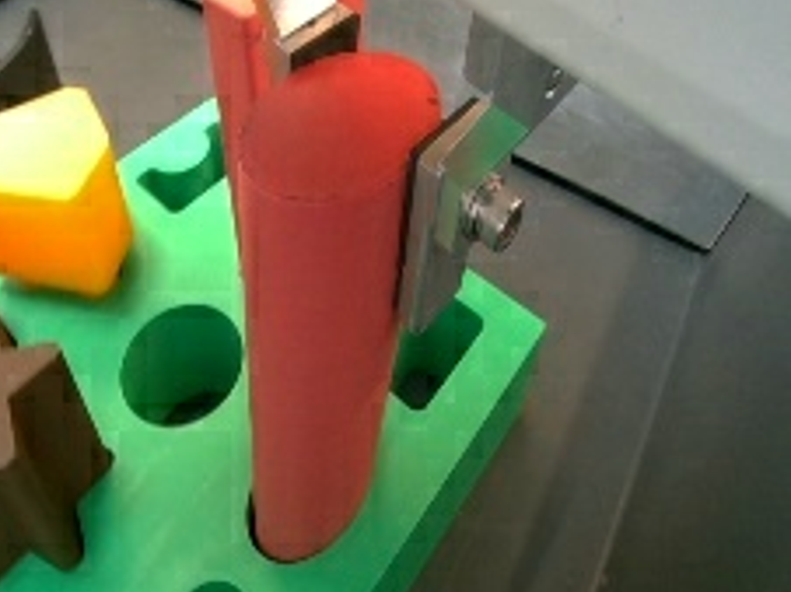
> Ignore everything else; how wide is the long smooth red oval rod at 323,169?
about 1.4in
